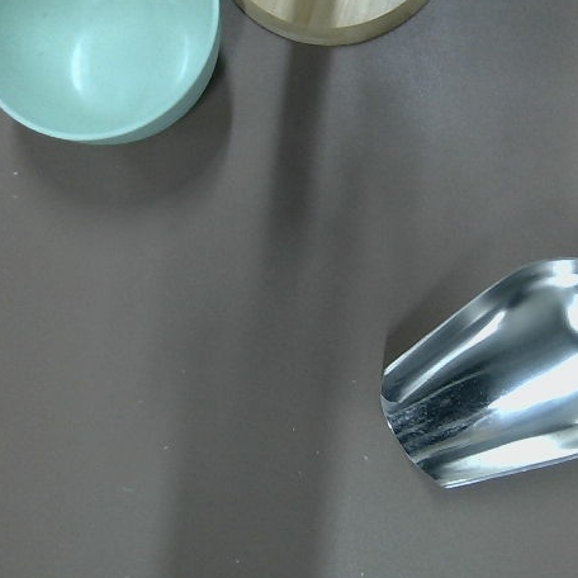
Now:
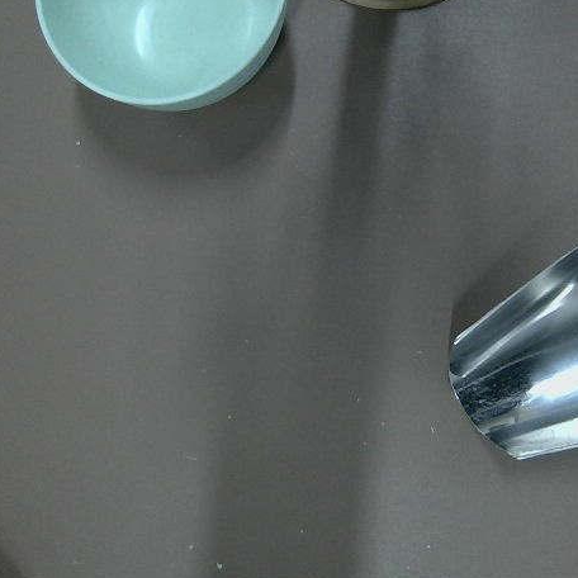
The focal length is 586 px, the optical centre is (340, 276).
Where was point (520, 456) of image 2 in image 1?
[448, 486]
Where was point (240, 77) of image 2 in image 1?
[173, 113]
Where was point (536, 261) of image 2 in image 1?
[467, 291]
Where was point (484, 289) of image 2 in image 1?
[417, 319]
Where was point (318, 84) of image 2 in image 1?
[255, 117]
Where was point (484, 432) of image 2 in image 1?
[416, 461]
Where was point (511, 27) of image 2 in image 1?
[442, 65]
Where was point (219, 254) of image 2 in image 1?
[157, 285]
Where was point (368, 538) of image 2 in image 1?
[303, 566]
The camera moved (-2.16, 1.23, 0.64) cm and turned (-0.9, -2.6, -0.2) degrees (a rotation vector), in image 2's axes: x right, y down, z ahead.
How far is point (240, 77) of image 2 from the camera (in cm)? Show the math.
Same point in image 1: (173, 113)
Lens distortion: small
Corrected for the turn = (173, 113) rotated by (0.9, 2.6, 0.2) degrees = (201, 104)
Parallax in x = 201 - 240 = -39 px
Pixels from centre = 201 - 340 = -139 px
Depth = (focal length · move right - pixels from centre · move ahead) / parallax = (586 · (-2.16) - (-139) · 0.64) / (-39) = (-1265.76 - (-88.96)) / (-39) = -1176.8 / (-39) = 30.2 cm
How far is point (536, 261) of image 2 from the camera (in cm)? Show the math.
Same point in image 1: (467, 291)
Lens distortion: small
Corrected for the turn = (467, 291) rotated by (0.9, 2.6, 0.2) degrees = (495, 282)
Parallax in x = 495 - 536 = -41 px
Pixels from centre = 495 - 340 = 155 px
Depth = (focal length · move right - pixels from centre · move ahead) / parallax = (586 · (-2.16) - 155 · 0.64) / (-41) = (-1265.76 - 99.2) / (-41) = -1364.96 / (-41) = 33.3 cm
